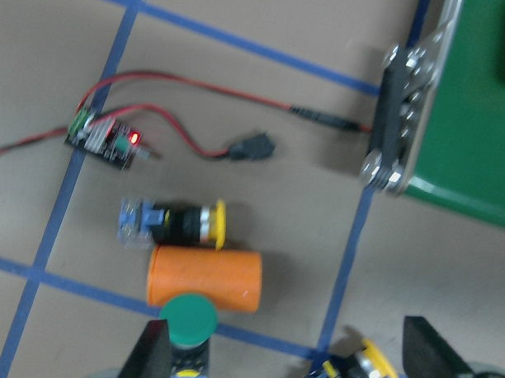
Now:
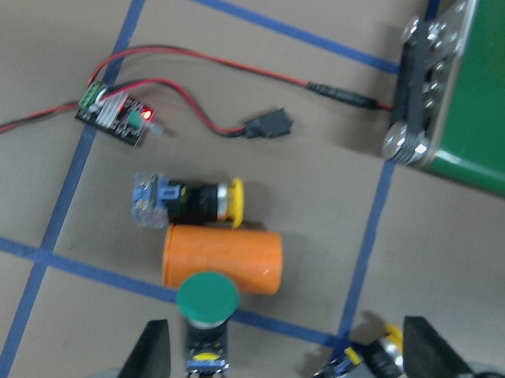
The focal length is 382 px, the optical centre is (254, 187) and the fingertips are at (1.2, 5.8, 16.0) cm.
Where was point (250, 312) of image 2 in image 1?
[233, 326]
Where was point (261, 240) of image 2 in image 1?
[242, 261]
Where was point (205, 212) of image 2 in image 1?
[188, 235]
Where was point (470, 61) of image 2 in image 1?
[445, 93]
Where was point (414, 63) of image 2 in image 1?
[393, 89]
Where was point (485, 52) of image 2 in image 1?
[461, 83]
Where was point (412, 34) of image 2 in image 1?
[391, 61]
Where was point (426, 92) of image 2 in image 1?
[403, 118]
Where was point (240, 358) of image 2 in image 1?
[222, 370]
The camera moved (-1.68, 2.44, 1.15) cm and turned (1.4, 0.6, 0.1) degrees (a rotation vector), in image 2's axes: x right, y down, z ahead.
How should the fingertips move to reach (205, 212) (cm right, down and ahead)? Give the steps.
Same point in image 1: (188, 235)
Lens distortion: small
Corrected for the turn = (188, 235) rotated by (-1.4, -0.6, -0.1) degrees = (184, 245)
Disparity in y = 245 - 212 = 33 px
Pixels from centre = 245 - 187 = 58 px
Depth = (focal length × move down - pixels from centre × move ahead) / disparity = (382 × 2.44 - 58 × 1.15) / 33 = (932.08 - 66.7) / 33 = 865.38 / 33 = 26.2 cm
Right of the camera = (x - centre x) × depth / focal length = (205 - 254) × 26.2 / 382 = -3.4 cm
Down from the camera = (y - centre y) × depth / focal length = (212 - 187) × 26.2 / 382 = 1.7 cm
From the fingertips = (right, down, depth) - fingertips = (-3.4, 1.7, 26.2) - (1.2, 5.8, 16.0) = (-4.6, -4.1, 10.2) cm
Between the fingers? no
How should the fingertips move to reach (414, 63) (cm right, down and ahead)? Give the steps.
Same point in image 1: (393, 89)
Lens distortion: small
Corrected for the turn = (393, 89) rotated by (-1.4, -0.6, -0.1) degrees = (388, 99)
Disparity in y = 99 - 63 = 36 px
Pixels from centre = 99 - 187 = -88 px
Depth = (focal length × move down - pixels from centre × move ahead) / disparity = (382 × 2.44 - (-88) × 1.15) / 36 = (932.08 - (-101.2)) / 36 = 1033.28 / 36 = 28.7 cm
Right of the camera = (x - centre x) × depth / focal length = (414 - 254) × 28.7 / 382 = 12.0 cm
Down from the camera = (y - centre y) × depth / focal length = (63 - 187) × 28.7 / 382 = -9.3 cm
From the fingertips = (right, down, depth) - fingertips = (12.0, -9.3, 28.7) - (1.2, 5.8, 16.0) = (10.8, -15.1, 12.7) cm
Between the fingers? no
